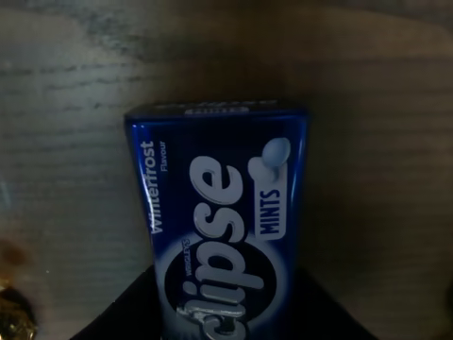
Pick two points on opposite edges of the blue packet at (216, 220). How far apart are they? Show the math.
Physical span ≈ 3.3 cm
Edges: (147, 220), (296, 220)
Span in the image = 296 - 147 = 149 px
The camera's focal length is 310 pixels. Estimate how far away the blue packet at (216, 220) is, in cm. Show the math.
Distance = focal length * physical span / span in the image = 310 * 3.3 / 149 = 6.9 cm
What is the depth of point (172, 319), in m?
0.075
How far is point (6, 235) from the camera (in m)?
0.095
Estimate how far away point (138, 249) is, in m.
0.098
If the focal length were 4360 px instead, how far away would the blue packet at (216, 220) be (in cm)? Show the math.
Distance = focal length * physical span / span in the image = 4360 * 3.3 / 149 = 96.6 cm
